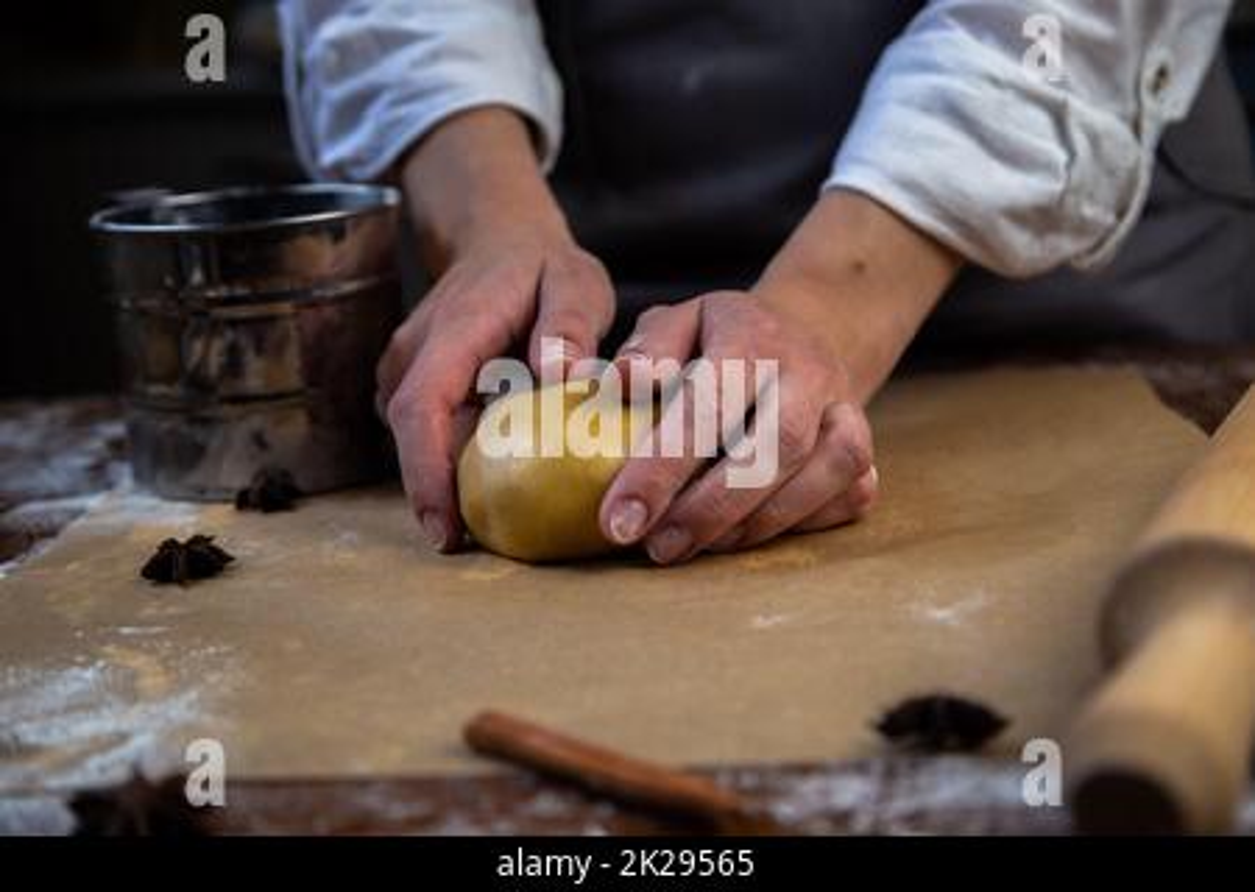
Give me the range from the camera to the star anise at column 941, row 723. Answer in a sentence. That's 30.8 inches.
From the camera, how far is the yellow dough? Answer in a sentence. The camera is 37.6 inches from the yellow dough.
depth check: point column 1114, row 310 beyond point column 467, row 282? Yes
